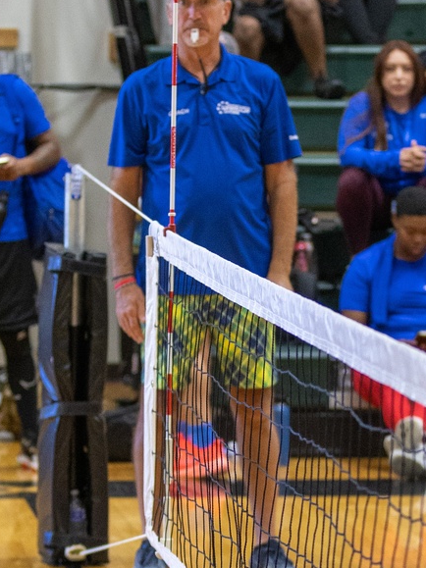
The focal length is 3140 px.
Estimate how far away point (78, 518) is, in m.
12.75
